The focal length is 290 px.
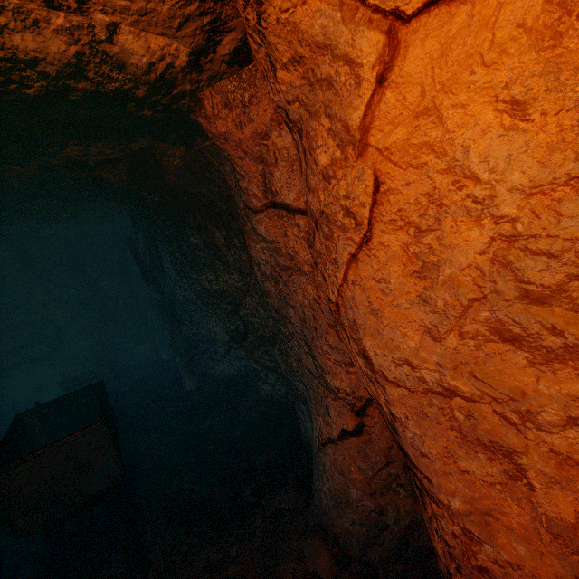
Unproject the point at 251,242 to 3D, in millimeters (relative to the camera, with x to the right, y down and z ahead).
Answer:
(-462, -573, 3562)

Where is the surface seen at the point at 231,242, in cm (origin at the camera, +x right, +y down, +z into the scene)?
(-86, -68, 424)

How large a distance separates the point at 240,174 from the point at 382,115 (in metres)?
1.79

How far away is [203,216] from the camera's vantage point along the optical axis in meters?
4.32

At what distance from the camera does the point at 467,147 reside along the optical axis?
4.38ft

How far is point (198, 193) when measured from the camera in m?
4.11

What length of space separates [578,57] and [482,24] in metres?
0.37

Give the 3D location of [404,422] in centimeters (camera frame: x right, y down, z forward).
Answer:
(77, 88, 192)

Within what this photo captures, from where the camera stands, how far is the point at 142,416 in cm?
625

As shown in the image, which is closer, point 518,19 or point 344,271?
point 518,19

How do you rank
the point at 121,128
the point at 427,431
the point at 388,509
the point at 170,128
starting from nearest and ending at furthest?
the point at 427,431
the point at 388,509
the point at 121,128
the point at 170,128

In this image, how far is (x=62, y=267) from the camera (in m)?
8.54

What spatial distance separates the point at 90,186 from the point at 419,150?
490 centimetres

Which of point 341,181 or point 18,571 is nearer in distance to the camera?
point 341,181

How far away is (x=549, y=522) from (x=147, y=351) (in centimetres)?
1065

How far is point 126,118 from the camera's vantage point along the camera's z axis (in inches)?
117

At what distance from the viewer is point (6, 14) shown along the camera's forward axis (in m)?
1.61

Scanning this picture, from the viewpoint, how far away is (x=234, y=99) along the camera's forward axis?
8.17 feet

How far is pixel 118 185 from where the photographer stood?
4.01 meters

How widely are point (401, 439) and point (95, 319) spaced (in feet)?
31.9

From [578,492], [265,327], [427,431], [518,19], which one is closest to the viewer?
[518,19]

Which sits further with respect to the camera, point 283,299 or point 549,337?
point 283,299

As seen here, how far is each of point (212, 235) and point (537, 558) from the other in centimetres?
440
